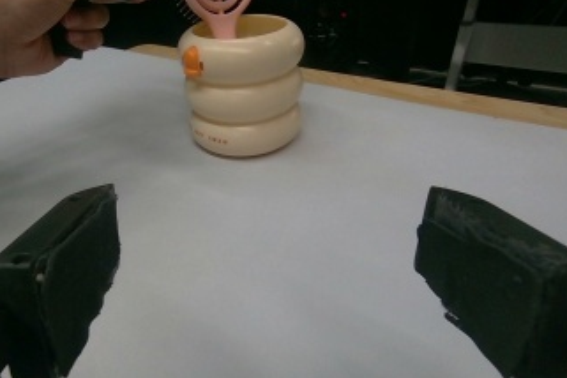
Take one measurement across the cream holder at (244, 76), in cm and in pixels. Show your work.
True size: about 9.3 cm
Opposite edges: (188, 95), (301, 77)
Size in pixels = sqrt((301 - 188)^2 + (95 - 77)^2) = 114 px
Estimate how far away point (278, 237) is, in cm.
24.8
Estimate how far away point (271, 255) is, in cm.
23.7
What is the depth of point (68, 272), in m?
0.071
